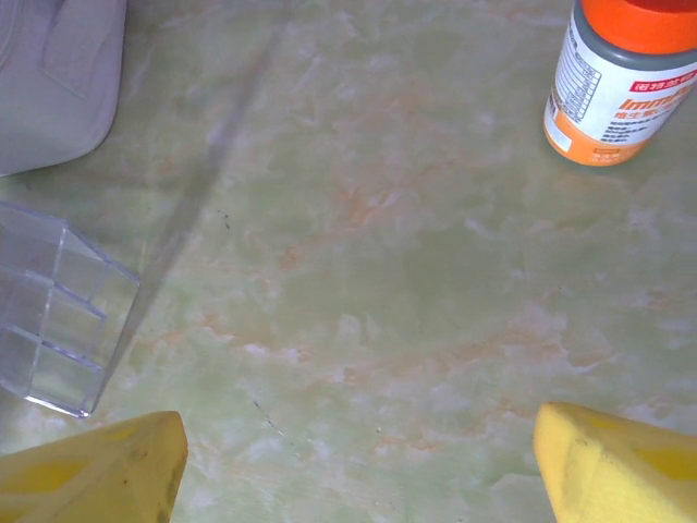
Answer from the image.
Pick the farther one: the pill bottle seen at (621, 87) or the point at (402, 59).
the point at (402, 59)

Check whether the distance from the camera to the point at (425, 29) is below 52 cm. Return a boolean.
true

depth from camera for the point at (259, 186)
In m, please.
0.275 m

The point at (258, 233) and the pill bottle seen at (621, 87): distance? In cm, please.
20.0 cm

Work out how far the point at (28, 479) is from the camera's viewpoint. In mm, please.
69 mm

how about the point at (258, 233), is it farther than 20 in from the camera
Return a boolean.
false

